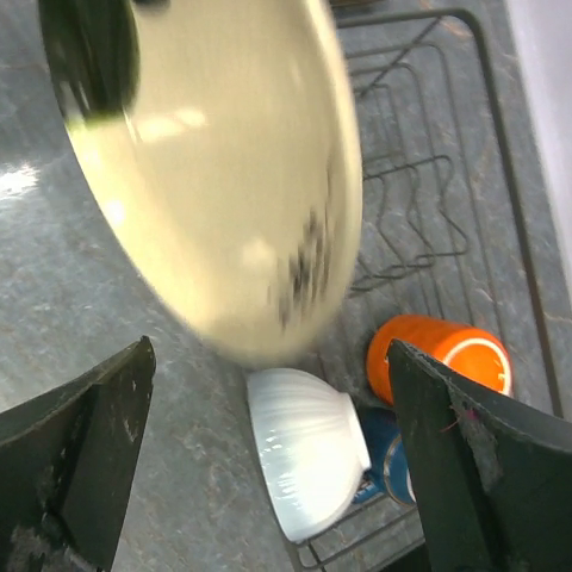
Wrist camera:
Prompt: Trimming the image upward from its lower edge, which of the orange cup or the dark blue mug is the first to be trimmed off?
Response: The dark blue mug.

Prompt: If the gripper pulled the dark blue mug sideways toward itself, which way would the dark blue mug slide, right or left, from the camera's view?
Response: Left.

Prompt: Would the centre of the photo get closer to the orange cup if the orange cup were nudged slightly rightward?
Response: No.

